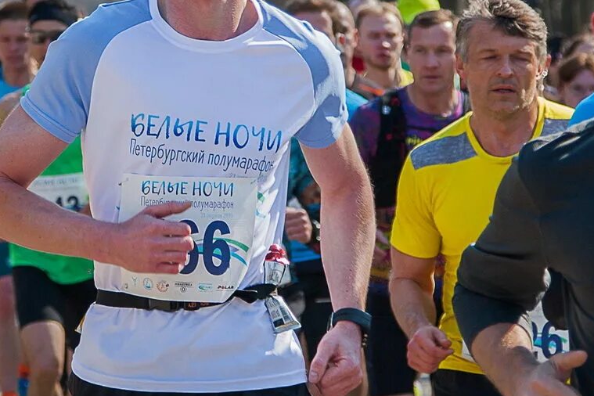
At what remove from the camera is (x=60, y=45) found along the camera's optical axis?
4128 millimetres

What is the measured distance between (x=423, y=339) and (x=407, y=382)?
2.66 metres

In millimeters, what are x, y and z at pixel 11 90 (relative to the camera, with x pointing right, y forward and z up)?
(-1389, 9118, 523)

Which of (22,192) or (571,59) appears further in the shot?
(571,59)

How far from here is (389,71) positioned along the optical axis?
9.40 meters

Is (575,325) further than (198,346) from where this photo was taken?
No

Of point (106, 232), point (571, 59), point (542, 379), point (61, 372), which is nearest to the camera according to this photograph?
point (542, 379)

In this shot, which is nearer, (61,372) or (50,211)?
(50,211)

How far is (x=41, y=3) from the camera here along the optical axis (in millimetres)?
8440

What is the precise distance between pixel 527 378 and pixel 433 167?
7.31 feet

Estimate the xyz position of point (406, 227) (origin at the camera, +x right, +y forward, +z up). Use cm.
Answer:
(32, 545, -8)

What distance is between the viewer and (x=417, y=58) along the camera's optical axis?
7388mm

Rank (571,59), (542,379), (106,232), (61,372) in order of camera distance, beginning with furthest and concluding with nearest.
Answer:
(571,59) → (61,372) → (106,232) → (542,379)

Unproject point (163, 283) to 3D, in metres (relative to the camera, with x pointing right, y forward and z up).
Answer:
(-0.29, 4.06, -0.19)

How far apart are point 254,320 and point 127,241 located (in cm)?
48

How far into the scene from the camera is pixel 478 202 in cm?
541

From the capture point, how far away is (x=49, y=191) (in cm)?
787

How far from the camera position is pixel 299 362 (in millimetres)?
4214

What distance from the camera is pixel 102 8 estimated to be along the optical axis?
13.7 ft

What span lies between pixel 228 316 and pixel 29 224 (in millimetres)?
484

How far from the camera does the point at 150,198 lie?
13.3 feet

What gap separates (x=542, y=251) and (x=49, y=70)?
124 centimetres

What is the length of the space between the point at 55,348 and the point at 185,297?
148 inches
